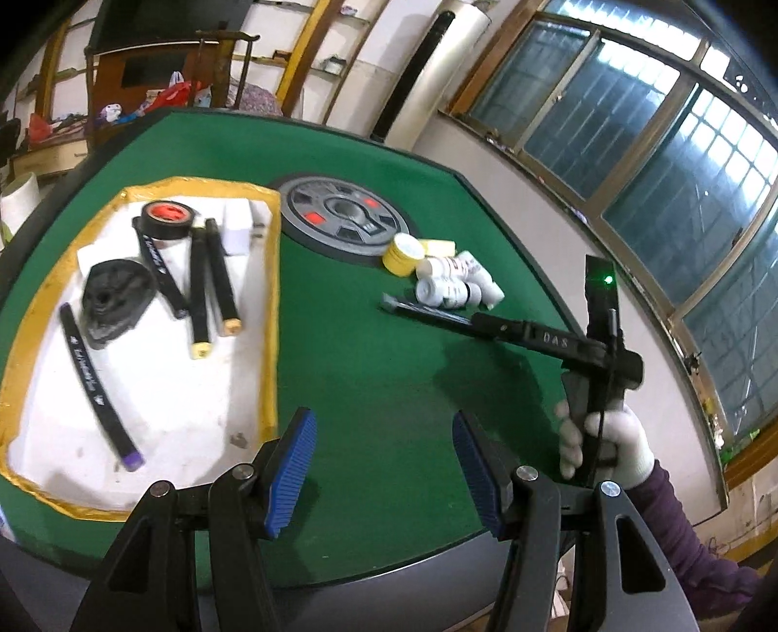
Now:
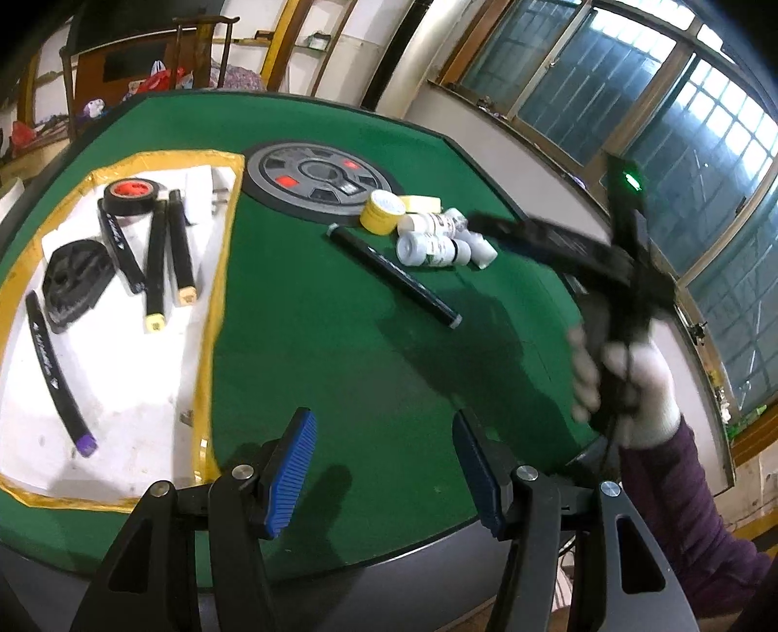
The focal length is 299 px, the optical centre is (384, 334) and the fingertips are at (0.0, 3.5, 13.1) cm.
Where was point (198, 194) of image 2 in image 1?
[237, 227]
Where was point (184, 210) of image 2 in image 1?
[222, 240]
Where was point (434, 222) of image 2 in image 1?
[449, 266]
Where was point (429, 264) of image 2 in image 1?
[445, 306]
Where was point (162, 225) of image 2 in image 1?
[201, 253]
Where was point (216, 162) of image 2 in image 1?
[252, 195]
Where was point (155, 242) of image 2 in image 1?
[196, 270]
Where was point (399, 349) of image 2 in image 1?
[421, 382]
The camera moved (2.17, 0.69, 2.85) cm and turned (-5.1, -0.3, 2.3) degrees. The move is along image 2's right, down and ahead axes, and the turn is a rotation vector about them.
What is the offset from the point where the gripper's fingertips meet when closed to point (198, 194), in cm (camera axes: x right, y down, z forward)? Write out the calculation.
Same point in image 1: (237, 227)
Lens distortion: too large to triangulate
Depth ≈ 18.5 cm
Right of the camera ≈ -14.8 cm
Down from the camera ≈ -11.2 cm
From the fingertips = (right, down, depth) − fingertips = (-14.8, -11.2, 18.5) − (0.0, 3.5, 13.1) = (-14.8, -14.7, 5.4) cm
If I closed now, would that point be between the fingertips? no
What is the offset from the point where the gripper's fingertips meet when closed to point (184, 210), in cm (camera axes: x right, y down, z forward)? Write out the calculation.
Same point in image 1: (222, 240)
Lens distortion: too large to triangulate
Depth ≈ 19.5 cm
Right of the camera ≈ -16.9 cm
Down from the camera ≈ -10.5 cm
From the fingertips = (right, down, depth) − fingertips = (-16.9, -10.5, 19.5) − (0.0, 3.5, 13.1) = (-16.9, -14.0, 6.4) cm
If I closed now, would that point be between the fingertips? no
